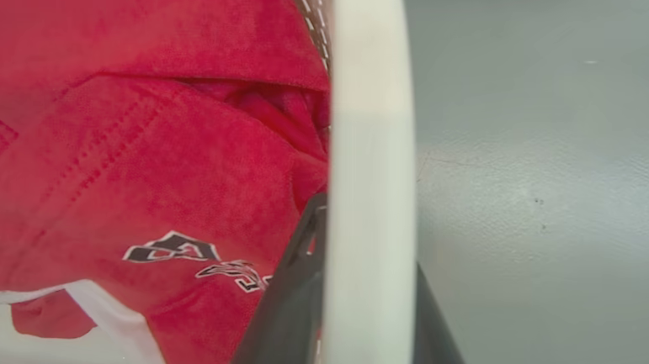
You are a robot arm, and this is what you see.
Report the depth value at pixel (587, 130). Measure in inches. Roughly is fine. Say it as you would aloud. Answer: eight inches
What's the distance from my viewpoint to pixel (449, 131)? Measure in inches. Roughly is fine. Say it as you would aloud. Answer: nine inches
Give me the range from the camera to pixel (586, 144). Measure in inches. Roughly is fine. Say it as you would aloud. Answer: eight inches
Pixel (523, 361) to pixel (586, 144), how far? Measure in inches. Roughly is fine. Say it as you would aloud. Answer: five inches
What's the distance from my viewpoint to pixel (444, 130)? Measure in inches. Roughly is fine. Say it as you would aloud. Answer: nine inches
